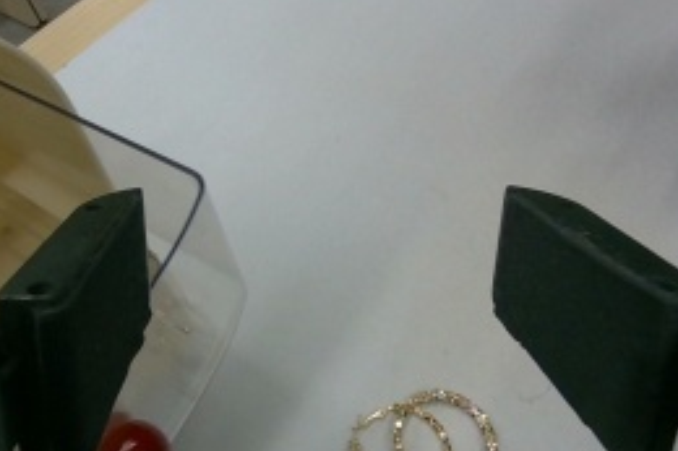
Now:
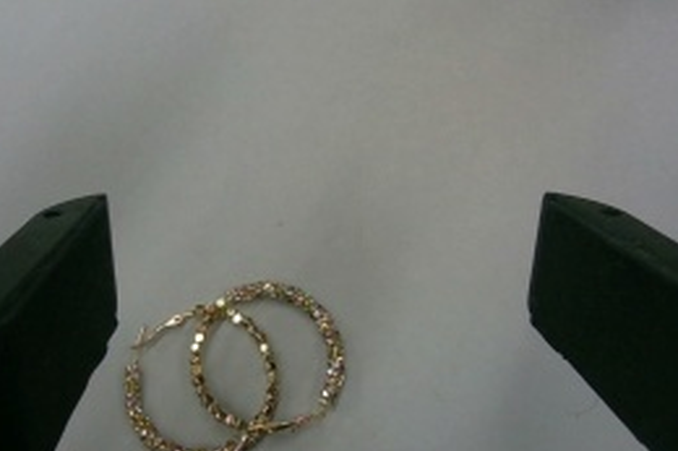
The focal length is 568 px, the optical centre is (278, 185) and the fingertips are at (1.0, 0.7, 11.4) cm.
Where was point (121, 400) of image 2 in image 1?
out of view
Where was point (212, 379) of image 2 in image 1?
out of view
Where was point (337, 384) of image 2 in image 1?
out of view
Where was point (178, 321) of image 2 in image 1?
[382, 414]
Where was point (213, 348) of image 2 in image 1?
[407, 433]
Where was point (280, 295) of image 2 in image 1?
[450, 399]
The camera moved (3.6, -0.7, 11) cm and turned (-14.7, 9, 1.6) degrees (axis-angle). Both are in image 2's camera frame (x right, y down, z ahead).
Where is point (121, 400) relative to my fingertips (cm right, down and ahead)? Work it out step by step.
Same point in image 1: out of view, so can't triangulate
Depth by eye ≈ 16.0 cm
Right of the camera = (x - centre x) × depth / focal length = (121 - 278) × 16.0 / 568 = -4.4 cm
Down from the camera = (y - centre y) × depth / focal length = (400 - 185) × 16.0 / 568 = 6.1 cm
From the fingertips = (right, down, depth) - fingertips = (-4.4, 6.1, 16.0) - (1.0, 0.7, 11.4) = (-5.4, 5.4, 4.6) cm
Is that point where the fingertips would close? no
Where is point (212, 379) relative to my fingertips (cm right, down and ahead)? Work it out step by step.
Same point in image 1: out of view, so can't triangulate
Depth by eye ≈ 16.2 cm
Right of the camera = (x - centre x) × depth / focal length = (212 - 278) × 16.2 / 568 = -1.9 cm
Down from the camera = (y - centre y) × depth / focal length = (379 - 185) × 16.2 / 568 = 5.5 cm
From the fingertips = (right, down, depth) - fingertips = (-1.9, 5.5, 16.2) - (1.0, 0.7, 11.4) = (-2.9, 4.8, 4.8) cm
Is that point where the fingertips would close? no
